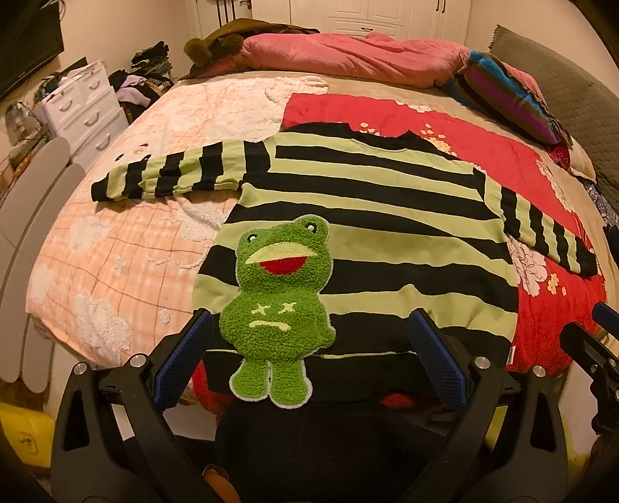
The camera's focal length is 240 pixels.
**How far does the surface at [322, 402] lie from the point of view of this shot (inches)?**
6.6 in

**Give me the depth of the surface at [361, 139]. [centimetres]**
43.0 cm

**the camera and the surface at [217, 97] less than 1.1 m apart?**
yes

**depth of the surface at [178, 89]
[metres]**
0.751 m

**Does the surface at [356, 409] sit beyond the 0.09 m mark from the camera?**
yes

